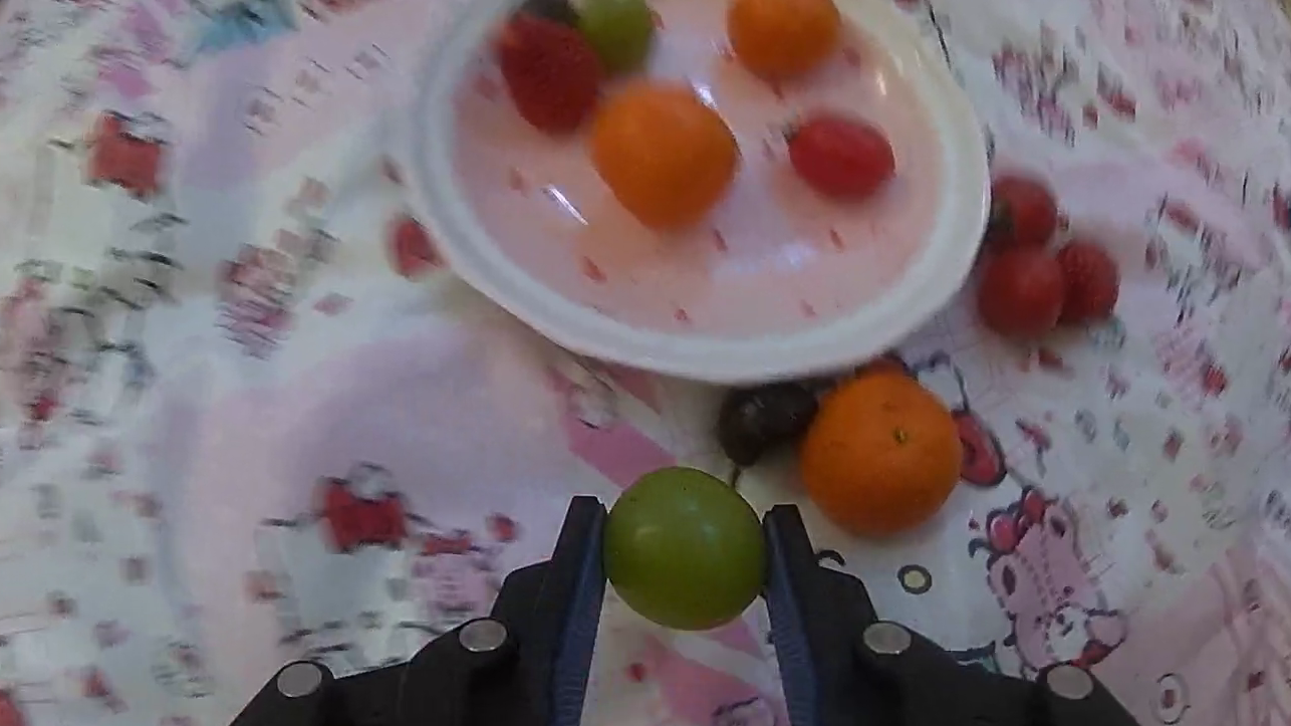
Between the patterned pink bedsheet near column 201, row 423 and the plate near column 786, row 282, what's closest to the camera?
patterned pink bedsheet
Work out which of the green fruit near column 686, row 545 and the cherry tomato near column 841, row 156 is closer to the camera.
green fruit
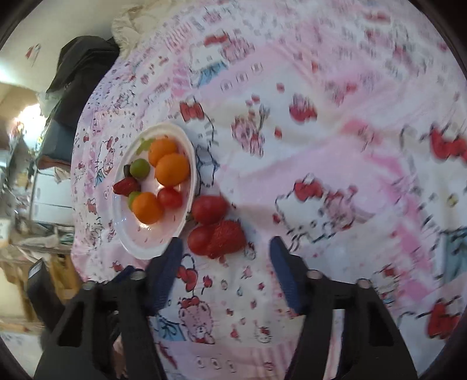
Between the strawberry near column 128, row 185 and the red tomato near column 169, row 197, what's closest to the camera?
red tomato
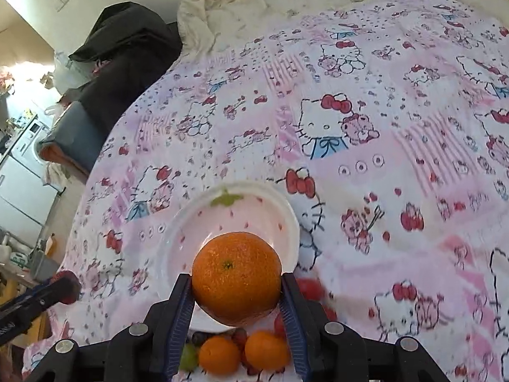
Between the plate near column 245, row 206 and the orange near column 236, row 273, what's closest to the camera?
orange
